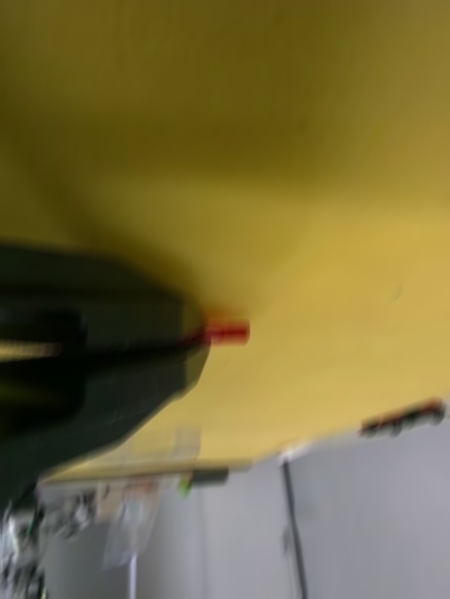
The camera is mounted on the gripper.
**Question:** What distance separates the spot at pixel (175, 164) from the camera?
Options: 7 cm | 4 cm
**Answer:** 7 cm

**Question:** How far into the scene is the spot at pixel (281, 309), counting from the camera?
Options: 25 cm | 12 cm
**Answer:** 12 cm

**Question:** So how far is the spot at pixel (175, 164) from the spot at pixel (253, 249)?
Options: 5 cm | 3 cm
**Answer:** 3 cm

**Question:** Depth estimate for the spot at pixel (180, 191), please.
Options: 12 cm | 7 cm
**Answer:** 7 cm

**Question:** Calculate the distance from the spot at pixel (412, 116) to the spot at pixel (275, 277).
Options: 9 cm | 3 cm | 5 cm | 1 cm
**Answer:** 5 cm

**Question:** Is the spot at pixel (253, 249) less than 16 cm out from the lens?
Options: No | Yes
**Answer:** Yes

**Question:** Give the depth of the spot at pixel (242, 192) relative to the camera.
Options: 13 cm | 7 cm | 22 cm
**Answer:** 7 cm

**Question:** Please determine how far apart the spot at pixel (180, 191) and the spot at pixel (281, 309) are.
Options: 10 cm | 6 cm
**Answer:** 6 cm

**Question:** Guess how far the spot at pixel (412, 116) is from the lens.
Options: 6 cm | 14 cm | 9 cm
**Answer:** 6 cm

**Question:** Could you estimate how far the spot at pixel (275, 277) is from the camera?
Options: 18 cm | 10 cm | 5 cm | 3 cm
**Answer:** 10 cm

